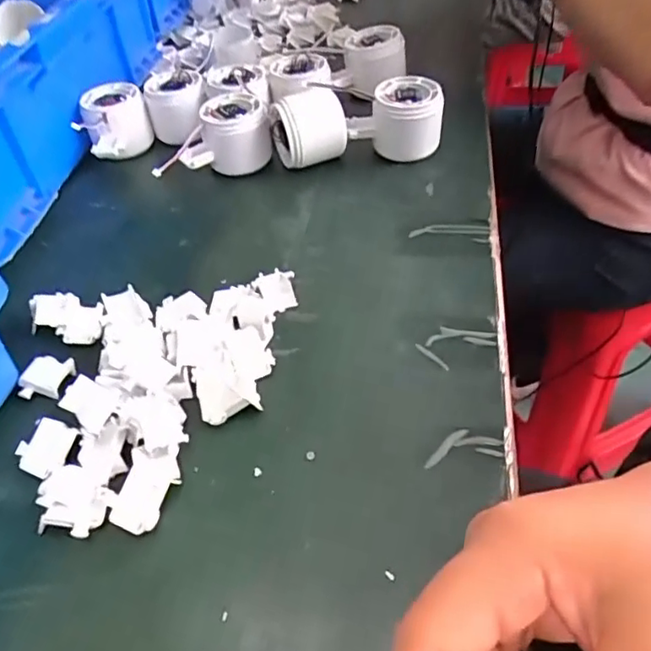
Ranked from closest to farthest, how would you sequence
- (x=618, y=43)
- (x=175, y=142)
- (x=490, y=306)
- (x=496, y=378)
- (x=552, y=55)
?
(x=496, y=378) < (x=490, y=306) < (x=618, y=43) < (x=175, y=142) < (x=552, y=55)

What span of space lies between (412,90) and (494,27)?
43.40 inches

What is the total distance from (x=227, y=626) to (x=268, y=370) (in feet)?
0.47

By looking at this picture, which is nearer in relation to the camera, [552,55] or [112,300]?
[112,300]

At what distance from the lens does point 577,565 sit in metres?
0.17

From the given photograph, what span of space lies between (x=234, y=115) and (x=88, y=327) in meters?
0.22

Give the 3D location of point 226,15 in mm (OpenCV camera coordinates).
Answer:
(-124, -388, 724)

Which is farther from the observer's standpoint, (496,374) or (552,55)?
(552,55)

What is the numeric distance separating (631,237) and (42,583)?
674 mm

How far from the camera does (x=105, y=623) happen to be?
0.26 metres

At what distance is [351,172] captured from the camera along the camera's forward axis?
0.50 meters

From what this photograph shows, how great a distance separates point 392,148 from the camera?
50.1 cm

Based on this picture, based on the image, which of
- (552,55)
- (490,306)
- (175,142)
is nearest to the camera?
(490,306)

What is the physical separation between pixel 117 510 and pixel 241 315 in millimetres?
135

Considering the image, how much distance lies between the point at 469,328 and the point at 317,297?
0.10 metres

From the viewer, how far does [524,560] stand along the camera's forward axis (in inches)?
6.64

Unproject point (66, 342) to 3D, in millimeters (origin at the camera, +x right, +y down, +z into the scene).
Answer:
(-170, 11, 380)

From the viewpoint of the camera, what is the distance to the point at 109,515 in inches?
11.56

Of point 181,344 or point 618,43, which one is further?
point 618,43

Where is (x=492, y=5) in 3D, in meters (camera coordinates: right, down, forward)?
(0.352, -0.674, 1.235)

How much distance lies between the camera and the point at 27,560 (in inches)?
11.20

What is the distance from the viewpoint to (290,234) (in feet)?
1.46

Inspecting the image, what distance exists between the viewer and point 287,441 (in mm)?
323
